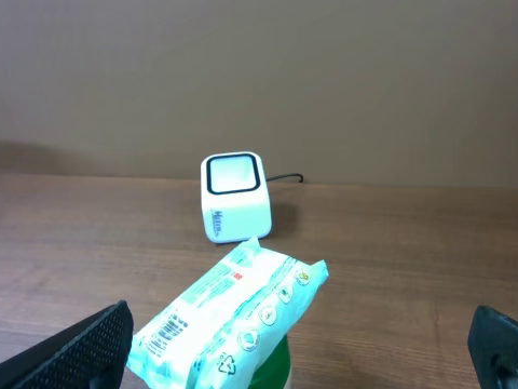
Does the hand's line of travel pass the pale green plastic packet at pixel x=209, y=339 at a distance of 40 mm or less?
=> nope
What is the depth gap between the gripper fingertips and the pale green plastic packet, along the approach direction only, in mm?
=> 64 mm
